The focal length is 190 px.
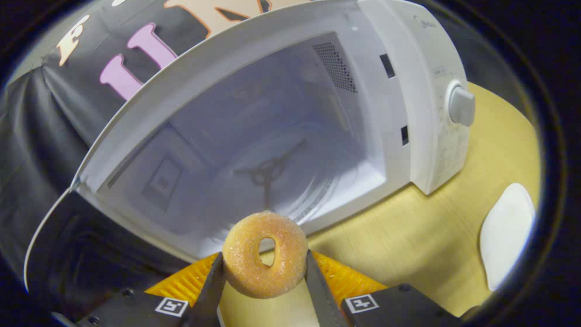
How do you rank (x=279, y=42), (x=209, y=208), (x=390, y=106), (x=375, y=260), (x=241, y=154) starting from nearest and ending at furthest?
(x=279, y=42) → (x=390, y=106) → (x=375, y=260) → (x=209, y=208) → (x=241, y=154)

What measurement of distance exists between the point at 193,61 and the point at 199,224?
0.249 metres

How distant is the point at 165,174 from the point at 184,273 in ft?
0.819

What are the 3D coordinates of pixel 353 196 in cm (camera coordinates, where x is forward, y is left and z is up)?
(20.1, -7.3, -4.2)

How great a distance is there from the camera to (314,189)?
232mm

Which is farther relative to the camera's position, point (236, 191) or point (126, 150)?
point (236, 191)

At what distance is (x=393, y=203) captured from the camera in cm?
21.7

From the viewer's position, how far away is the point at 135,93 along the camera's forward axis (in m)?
0.087

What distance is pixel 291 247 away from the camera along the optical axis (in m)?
0.119

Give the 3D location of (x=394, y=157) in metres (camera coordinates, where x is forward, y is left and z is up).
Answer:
(0.178, -0.113, 0.009)

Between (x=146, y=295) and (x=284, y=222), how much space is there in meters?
0.111

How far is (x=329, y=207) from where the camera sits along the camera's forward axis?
0.204 meters

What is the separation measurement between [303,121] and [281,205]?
0.698ft

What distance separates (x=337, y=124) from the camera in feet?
0.870

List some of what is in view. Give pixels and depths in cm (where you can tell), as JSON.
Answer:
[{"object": "white oval plate", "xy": [506, 232]}, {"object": "white microwave", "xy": [431, 104]}, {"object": "table", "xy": [413, 244], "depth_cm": 16.2}, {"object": "sugared doughnut", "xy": [265, 254]}, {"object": "glass turntable", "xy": [273, 191]}]

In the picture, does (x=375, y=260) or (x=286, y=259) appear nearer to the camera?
(x=286, y=259)

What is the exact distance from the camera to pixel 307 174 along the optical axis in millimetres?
257

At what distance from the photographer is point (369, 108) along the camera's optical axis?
0.149m
